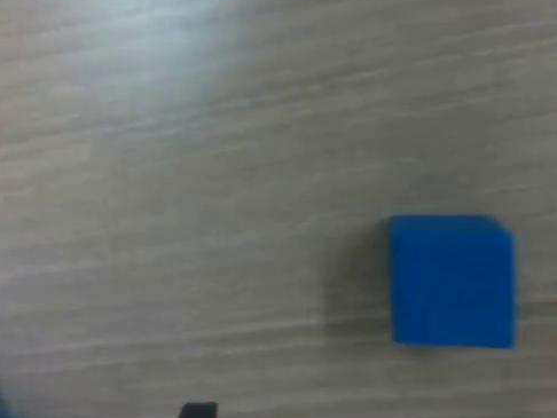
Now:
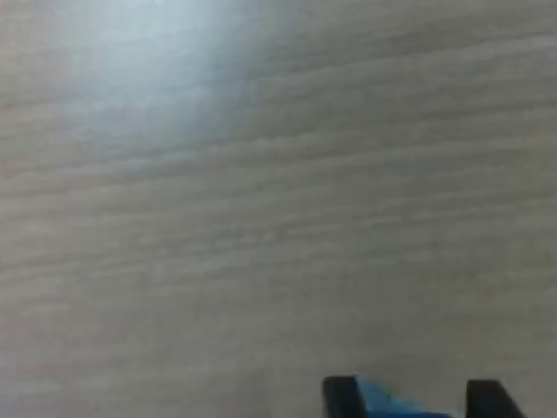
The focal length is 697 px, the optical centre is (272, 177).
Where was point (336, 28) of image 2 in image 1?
out of view
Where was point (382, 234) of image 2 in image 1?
[438, 76]
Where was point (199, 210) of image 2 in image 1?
[239, 61]
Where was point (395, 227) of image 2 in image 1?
[453, 68]
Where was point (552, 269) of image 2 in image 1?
out of view
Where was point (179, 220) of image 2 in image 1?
[217, 73]
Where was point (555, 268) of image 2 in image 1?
out of view
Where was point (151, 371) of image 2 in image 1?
[193, 238]
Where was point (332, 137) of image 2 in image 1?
out of view
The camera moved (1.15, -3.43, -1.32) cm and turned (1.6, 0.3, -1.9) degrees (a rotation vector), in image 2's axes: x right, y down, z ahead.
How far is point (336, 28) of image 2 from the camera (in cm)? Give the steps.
Match in image 1: out of view, so can't triangulate
Depth by eye ~ 18.5 cm
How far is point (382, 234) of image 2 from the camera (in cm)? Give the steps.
Match in image 1: (438, 76)
Lens distortion: small
With the camera's turn undone = (438, 76) rotated by (-1.6, -0.3, 1.9) degrees = (436, 101)
Shift in y = 101 - 234 = -133 px
Pixels from centre = 101 - 177 = -76 px
Depth = (focal length * move down - pixels from centre * move ahead) / shift = (697 * (-3.43) - (-76) * (-1.32)) / (-133) = (-2390.71 - 100.32) / (-133) = -2491.03 / (-133) = 18.7 cm
